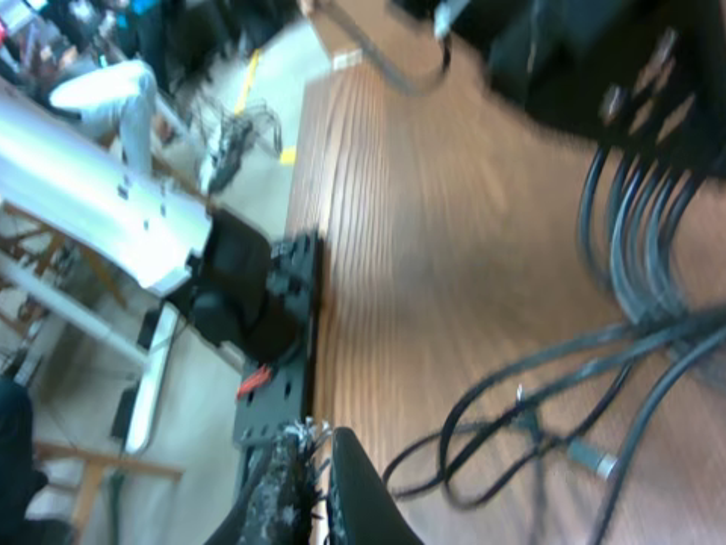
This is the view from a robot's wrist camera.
> What's the distance to pixel column 23, row 351 from the camera position?
approx. 221.2 centimetres
> What's the distance to pixel column 504, row 164 from the camera position?
approx. 52.8 centimetres
> What's the distance to pixel column 528, row 389 from the camera position?
approx. 37.3 centimetres
> What's the distance to pixel column 204, row 512 from the camera position?
approx. 132.5 centimetres
> What's the distance to pixel column 702, row 117 from the camera position?
approx. 17.8 centimetres
> What's the distance to pixel column 443, row 510 from the camera position?
approx. 34.5 centimetres
> What depth would a depth sensor at the camera report for pixel column 8, row 267?
approx. 150.3 centimetres
